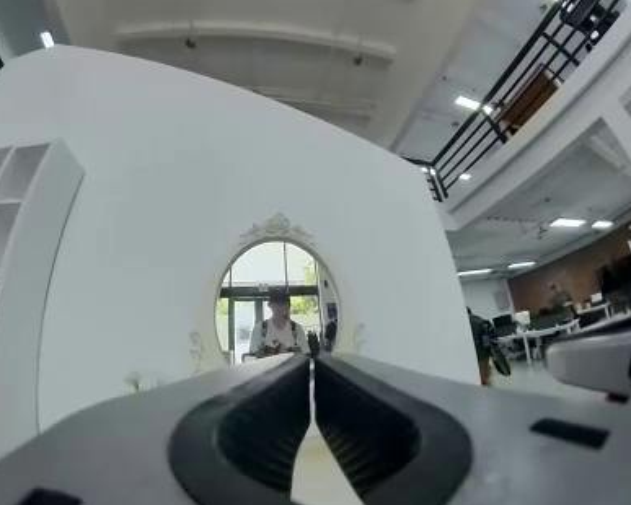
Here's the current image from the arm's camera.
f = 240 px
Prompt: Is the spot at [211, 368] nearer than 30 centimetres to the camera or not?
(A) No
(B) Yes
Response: (A)

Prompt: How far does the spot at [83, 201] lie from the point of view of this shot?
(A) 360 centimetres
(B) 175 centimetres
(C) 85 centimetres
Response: (C)

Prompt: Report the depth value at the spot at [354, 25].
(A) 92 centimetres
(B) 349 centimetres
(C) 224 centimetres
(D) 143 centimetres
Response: (B)

